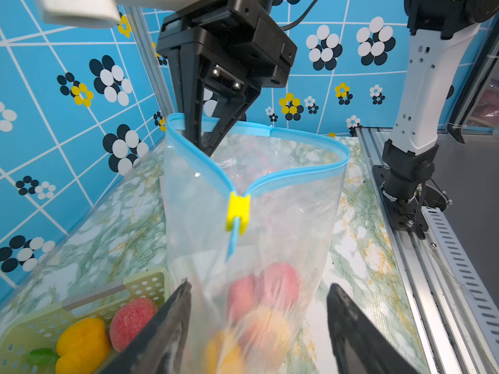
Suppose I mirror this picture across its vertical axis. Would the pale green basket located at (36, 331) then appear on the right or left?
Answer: right
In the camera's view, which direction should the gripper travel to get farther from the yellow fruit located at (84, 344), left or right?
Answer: right
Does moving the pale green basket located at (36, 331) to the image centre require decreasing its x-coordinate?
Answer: no
